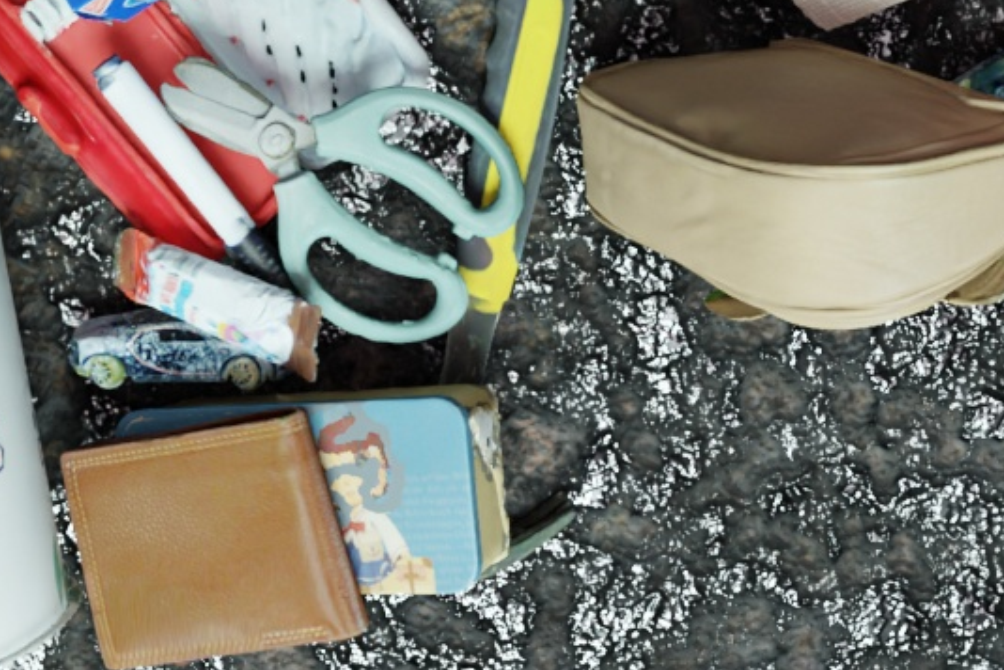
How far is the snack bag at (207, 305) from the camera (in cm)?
76.2
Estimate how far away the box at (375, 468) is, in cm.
77.8
